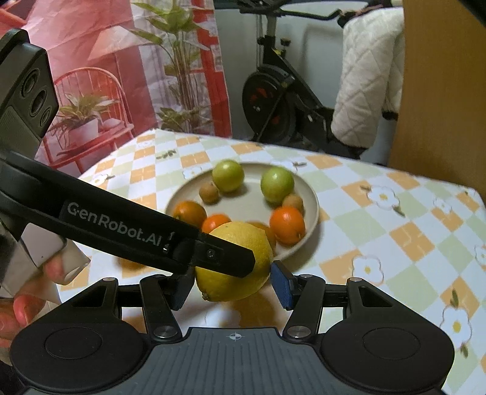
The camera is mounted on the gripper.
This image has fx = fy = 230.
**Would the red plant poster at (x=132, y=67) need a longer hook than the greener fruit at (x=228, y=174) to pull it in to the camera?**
Yes

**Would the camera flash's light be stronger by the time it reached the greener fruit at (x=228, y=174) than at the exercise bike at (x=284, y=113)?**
Yes

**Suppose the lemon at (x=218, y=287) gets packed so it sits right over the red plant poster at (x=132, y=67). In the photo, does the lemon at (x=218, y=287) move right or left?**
Left

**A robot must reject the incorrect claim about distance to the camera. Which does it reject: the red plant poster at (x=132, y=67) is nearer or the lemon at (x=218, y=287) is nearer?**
The red plant poster is nearer

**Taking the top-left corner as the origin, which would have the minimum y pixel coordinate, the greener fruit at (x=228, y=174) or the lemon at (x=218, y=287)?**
The greener fruit

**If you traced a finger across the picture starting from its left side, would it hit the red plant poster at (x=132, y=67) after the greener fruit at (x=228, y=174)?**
No

